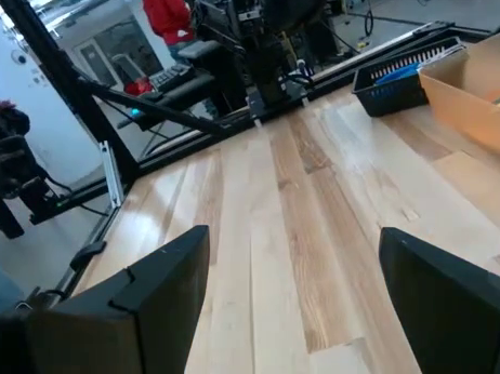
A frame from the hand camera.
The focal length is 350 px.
**Question:** Could you work out how far sideways the hand needs to shift to line up with the black basket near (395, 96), in cm? Round it. Number only. Use signs: + is left.
**Answer:** -18

